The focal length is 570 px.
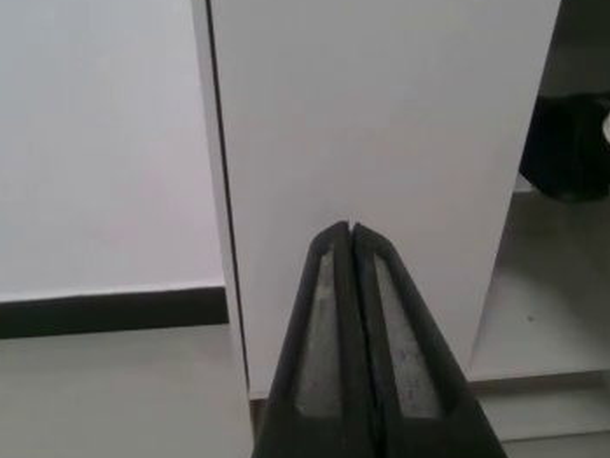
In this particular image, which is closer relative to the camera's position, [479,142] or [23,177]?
[479,142]

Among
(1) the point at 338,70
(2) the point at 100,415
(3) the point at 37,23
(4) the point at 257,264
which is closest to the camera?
(1) the point at 338,70

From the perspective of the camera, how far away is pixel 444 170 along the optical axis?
16.98 inches

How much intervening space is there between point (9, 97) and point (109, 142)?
110 millimetres

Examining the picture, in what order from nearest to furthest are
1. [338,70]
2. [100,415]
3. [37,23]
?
1. [338,70]
2. [37,23]
3. [100,415]

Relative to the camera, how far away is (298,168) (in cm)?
41.0

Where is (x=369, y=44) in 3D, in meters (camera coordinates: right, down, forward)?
(0.041, -0.115, 0.369)

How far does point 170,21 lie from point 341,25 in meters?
0.301

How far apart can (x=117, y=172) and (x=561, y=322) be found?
21.58 inches

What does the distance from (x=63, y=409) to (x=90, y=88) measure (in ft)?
1.300

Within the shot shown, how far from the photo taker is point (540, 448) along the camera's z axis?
2.197 ft

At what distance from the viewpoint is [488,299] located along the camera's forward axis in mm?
685

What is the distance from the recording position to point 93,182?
0.688m

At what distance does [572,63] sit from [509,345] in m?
0.332

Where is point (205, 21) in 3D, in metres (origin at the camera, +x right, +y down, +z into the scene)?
(-0.058, -0.119, 0.340)

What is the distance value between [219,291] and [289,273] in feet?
1.134

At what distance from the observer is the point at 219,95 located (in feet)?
1.209

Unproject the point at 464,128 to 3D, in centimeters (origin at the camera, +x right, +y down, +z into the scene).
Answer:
(11.3, -7.1, 41.4)

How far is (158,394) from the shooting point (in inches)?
28.64

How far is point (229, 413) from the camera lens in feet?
2.313

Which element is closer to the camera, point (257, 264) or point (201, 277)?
point (257, 264)

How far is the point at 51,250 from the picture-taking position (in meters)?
0.736
